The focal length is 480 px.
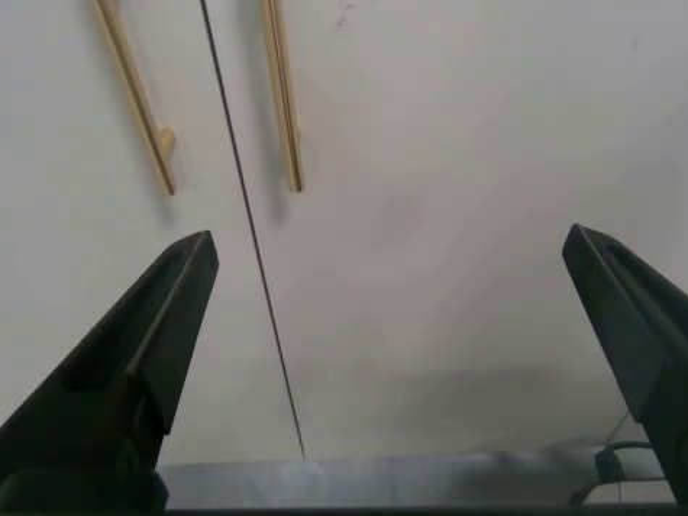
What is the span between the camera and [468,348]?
0.462 m

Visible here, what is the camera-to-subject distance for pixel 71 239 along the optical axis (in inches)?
13.74

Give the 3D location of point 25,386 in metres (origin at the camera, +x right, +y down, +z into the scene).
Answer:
(-0.325, 0.131, 0.481)

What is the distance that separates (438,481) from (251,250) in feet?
1.771

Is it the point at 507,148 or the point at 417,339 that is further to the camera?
the point at 417,339

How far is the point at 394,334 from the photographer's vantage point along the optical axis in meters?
0.442

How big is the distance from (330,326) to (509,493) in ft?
1.564

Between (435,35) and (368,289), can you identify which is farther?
(368,289)

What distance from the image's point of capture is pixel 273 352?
0.458m

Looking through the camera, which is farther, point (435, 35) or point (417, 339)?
point (417, 339)

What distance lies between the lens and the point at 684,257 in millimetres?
378

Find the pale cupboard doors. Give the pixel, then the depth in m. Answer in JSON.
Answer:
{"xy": [475, 216], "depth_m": 0.344}

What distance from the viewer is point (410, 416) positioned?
1.838 feet

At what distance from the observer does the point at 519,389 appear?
0.519 meters

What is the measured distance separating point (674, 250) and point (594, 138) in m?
0.146

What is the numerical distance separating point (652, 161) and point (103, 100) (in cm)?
35.3

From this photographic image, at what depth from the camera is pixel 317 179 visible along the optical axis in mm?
319

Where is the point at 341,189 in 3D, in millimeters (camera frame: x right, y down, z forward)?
(-2, -47, 325)
